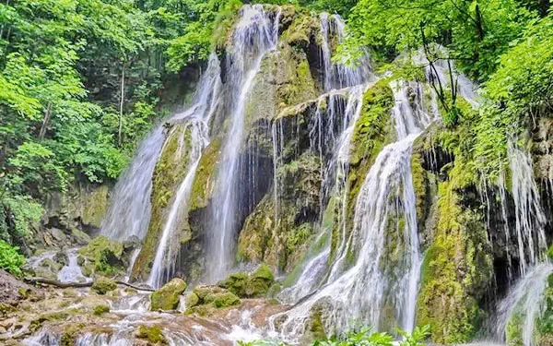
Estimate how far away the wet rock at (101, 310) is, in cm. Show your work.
Opposite edges: (93, 312), (109, 306)
Actual size ~ 30.5 cm
Apparent size = sqrt((109 - 93)**2 + (312 - 306)**2) = 17 px
Focal length ~ 460 px
Depth = focal length * actual size / apparent size = 460 * 30.5 / 17 = 825.3 cm
